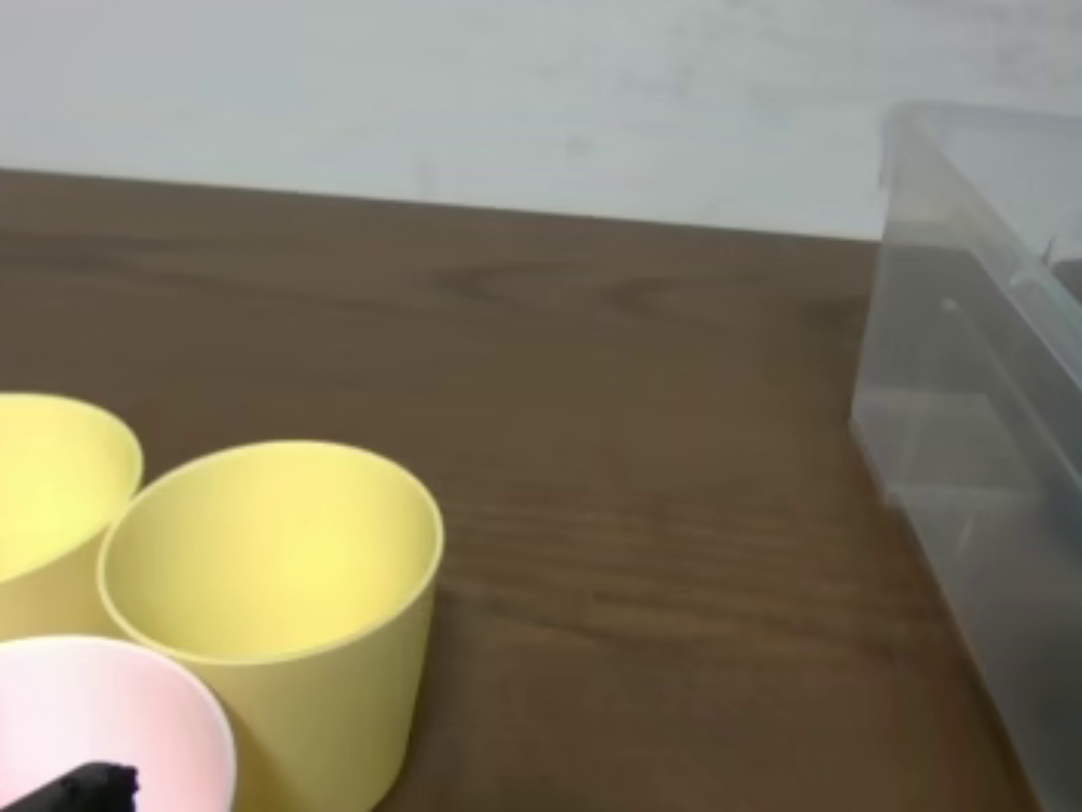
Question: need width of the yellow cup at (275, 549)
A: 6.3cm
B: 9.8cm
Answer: A

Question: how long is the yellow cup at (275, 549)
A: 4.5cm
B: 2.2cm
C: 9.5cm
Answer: C

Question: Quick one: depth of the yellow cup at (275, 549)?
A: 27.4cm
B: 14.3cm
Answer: A

